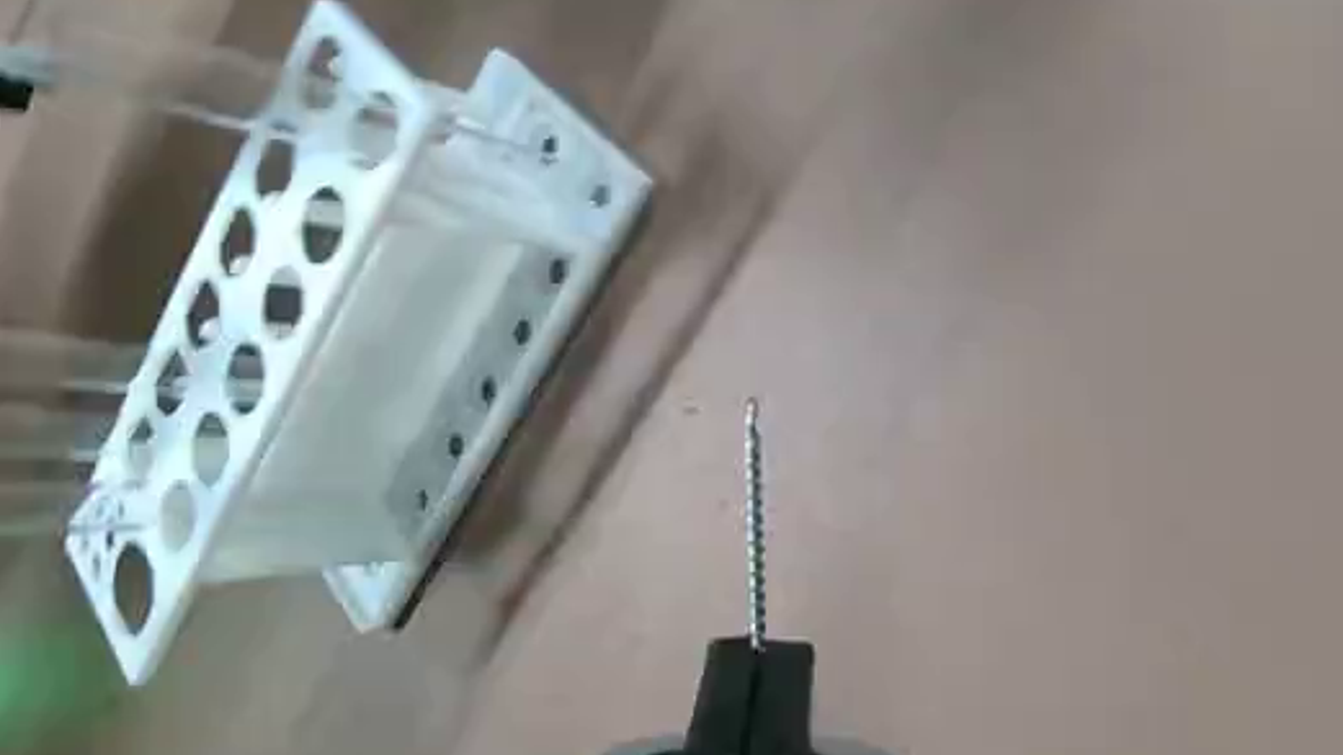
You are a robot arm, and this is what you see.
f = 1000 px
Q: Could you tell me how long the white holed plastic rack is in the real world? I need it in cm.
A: 25.1
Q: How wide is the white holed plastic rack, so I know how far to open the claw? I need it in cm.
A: 12.0
